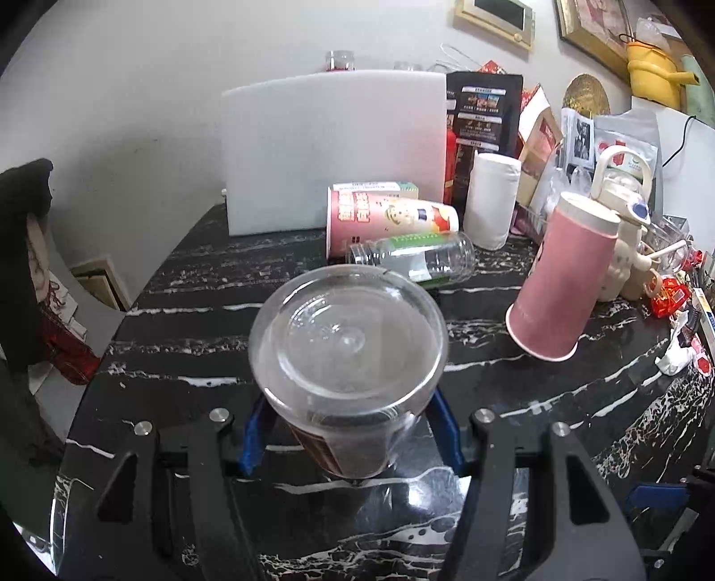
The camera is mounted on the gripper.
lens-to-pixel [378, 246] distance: 0.258 m.
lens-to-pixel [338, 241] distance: 0.306 m.
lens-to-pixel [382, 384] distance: 0.067 m.
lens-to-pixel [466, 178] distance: 0.431 m.
